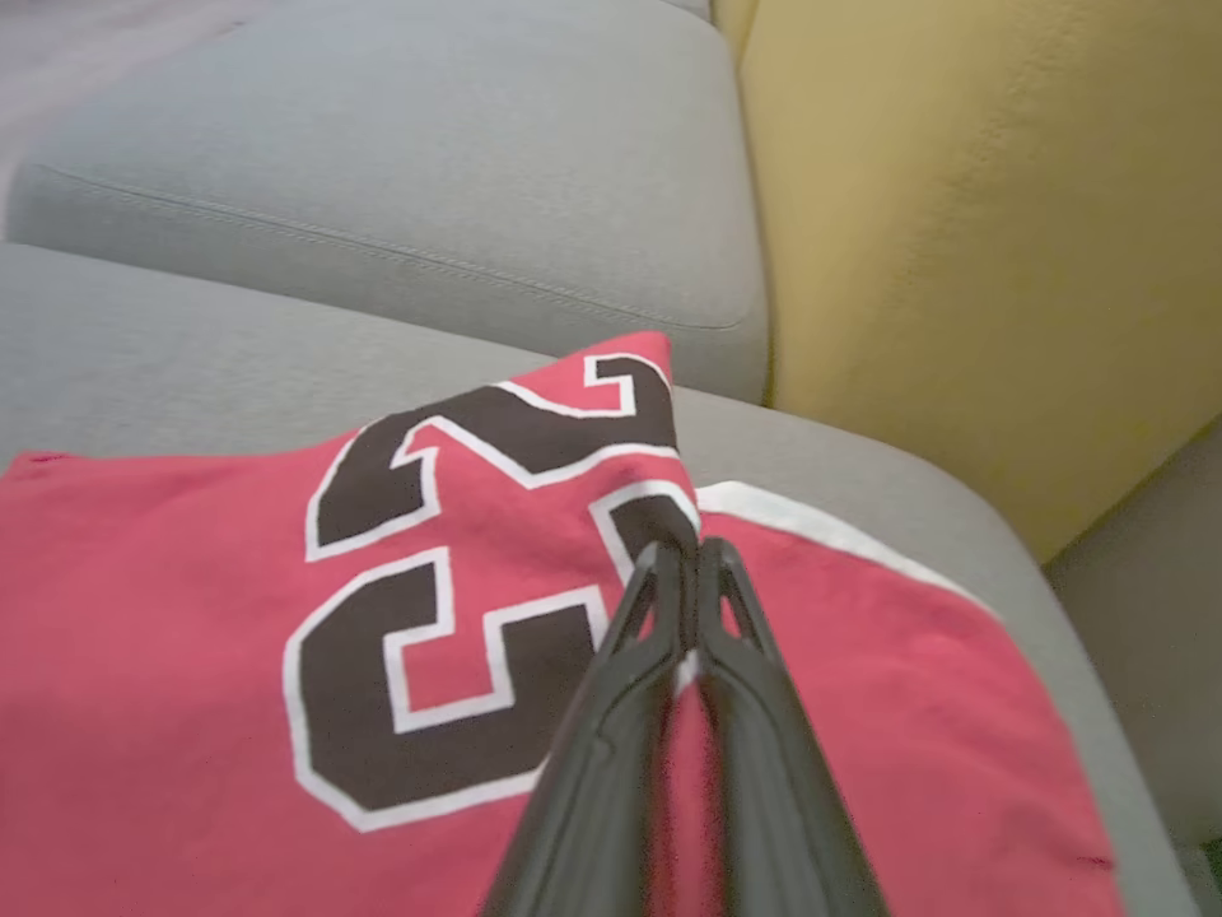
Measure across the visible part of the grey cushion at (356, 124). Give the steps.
True size ≈ 51.8 cm
Edge pixels: (134, 76), (753, 211)
Apparent size = √((753 − 134)² + (211 − 76)²) = 634 px
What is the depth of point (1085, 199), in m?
0.334
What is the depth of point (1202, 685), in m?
0.462
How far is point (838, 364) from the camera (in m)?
0.460
